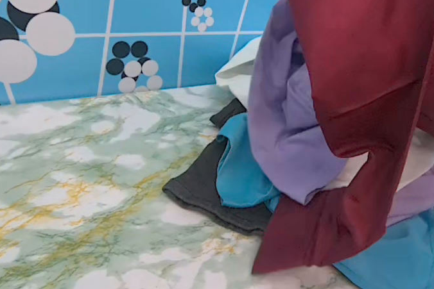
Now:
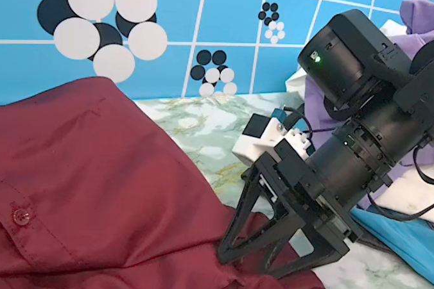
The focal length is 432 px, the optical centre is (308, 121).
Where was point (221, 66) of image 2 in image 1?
[143, 59]
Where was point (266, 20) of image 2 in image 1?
[191, 6]
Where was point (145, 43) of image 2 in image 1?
[47, 37]
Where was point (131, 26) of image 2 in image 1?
[28, 18]
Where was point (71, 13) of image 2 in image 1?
out of view
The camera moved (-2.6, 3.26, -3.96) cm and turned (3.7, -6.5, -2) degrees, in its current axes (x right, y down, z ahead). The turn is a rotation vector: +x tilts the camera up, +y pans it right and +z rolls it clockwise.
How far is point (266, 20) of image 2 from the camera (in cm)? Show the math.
Same point in image 1: (191, 6)
Lens distortion: small, but non-square pixels can throw off triangulation
Depth ≈ 72.3 cm
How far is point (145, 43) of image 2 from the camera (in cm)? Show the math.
Same point in image 1: (47, 37)
Lens distortion: small, but non-square pixels can throw off triangulation
Depth ≈ 64.0 cm
